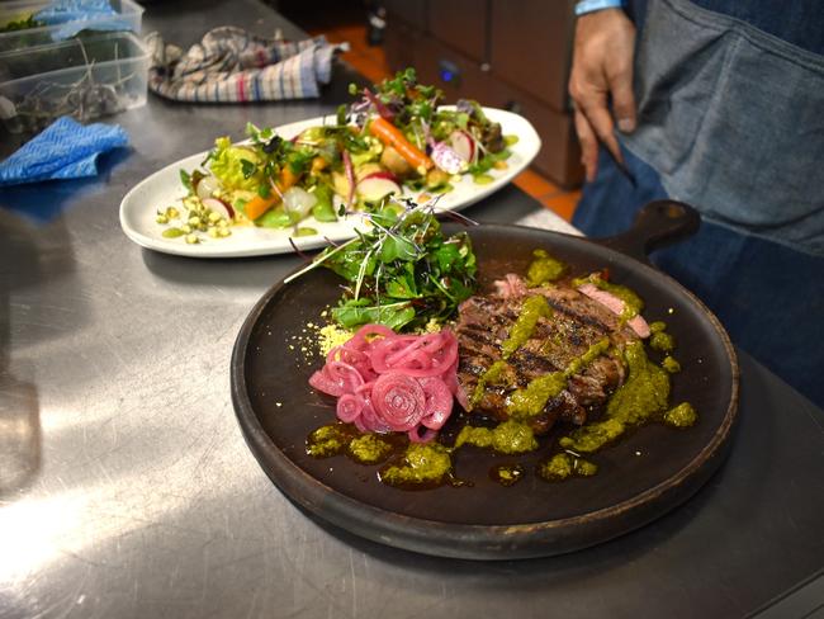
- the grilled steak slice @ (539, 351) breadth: 10.3 cm.
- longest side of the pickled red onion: 9.0 cm.
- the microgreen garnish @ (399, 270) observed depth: 76.1 cm.
